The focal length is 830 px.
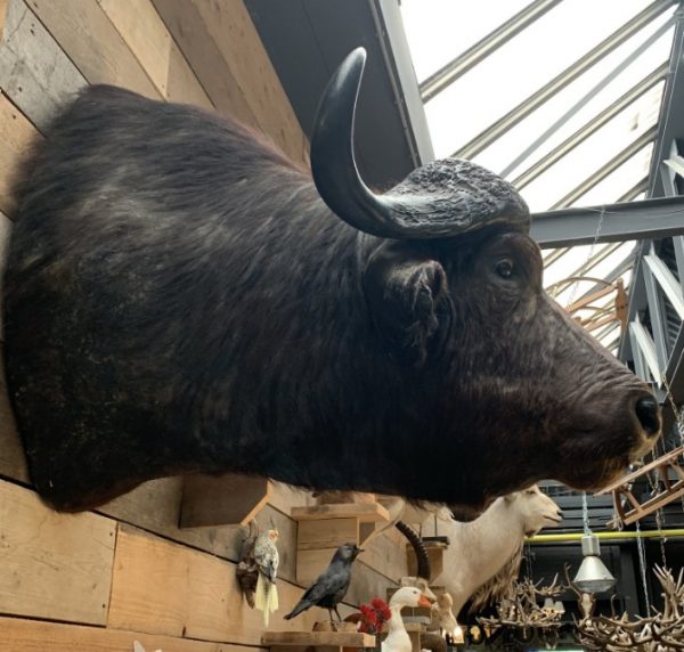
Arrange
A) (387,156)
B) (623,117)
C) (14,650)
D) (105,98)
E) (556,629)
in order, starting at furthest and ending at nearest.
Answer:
(556,629) → (623,117) → (387,156) → (105,98) → (14,650)

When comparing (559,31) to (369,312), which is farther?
(559,31)

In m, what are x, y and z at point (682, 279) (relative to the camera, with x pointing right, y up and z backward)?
(2.77, 0.38, -6.79)

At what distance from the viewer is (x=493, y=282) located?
117cm

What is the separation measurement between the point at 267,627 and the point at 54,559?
1.12 metres

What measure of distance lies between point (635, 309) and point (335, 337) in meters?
9.73

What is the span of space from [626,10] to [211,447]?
176 inches

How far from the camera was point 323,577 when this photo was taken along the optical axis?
241 cm

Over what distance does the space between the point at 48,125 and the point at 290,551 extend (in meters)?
1.59

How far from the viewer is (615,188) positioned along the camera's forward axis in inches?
298

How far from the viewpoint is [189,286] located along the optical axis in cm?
119

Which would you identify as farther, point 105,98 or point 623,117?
point 623,117

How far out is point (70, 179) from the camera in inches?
49.6

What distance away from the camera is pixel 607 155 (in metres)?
6.62

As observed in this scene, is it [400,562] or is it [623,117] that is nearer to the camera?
[400,562]

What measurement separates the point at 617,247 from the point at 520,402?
26.0 feet

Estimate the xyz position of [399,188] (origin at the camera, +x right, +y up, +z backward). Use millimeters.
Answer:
(82, 196, -1188)

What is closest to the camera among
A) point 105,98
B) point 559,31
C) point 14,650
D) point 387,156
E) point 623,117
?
point 14,650

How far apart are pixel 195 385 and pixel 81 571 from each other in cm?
41

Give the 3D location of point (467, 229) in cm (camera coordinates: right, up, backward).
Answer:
(17, 13, -113)

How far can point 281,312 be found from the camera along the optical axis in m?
1.16

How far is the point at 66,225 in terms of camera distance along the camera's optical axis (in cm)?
120

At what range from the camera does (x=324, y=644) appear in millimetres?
2291
